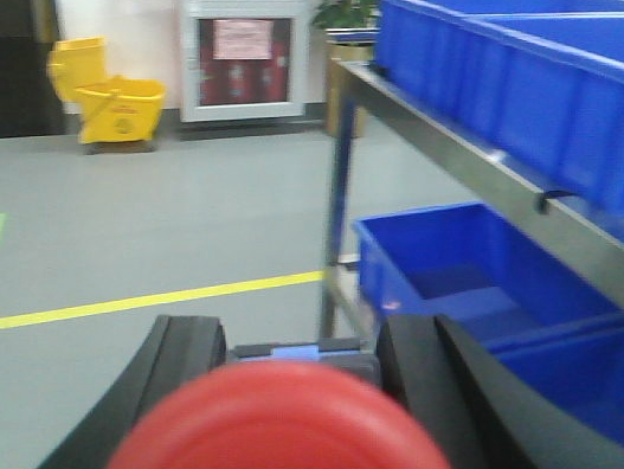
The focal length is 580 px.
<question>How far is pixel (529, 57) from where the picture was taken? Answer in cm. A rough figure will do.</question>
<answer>73 centimeters</answer>
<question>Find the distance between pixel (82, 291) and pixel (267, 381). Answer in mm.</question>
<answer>2068 millimeters</answer>
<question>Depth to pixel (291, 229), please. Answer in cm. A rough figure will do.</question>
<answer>245 centimeters</answer>
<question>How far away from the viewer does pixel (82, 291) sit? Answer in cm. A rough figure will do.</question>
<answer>199 centimeters</answer>
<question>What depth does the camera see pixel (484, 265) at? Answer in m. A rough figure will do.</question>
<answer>1.43 meters</answer>
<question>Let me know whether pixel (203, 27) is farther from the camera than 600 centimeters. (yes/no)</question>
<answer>no</answer>
